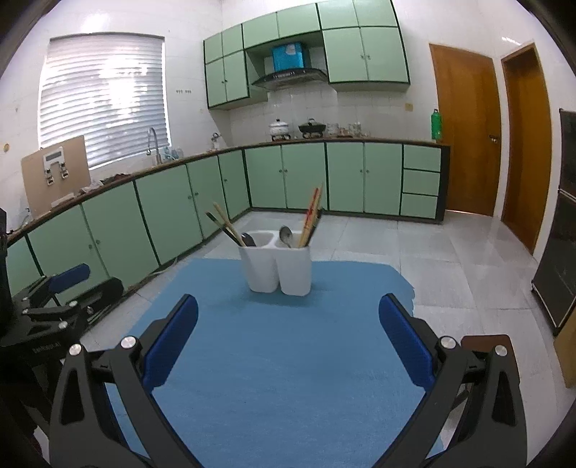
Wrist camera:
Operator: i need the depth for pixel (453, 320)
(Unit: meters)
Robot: 0.83
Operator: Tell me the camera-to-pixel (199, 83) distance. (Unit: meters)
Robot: 2.05
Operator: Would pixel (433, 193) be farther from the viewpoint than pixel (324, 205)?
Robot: nope
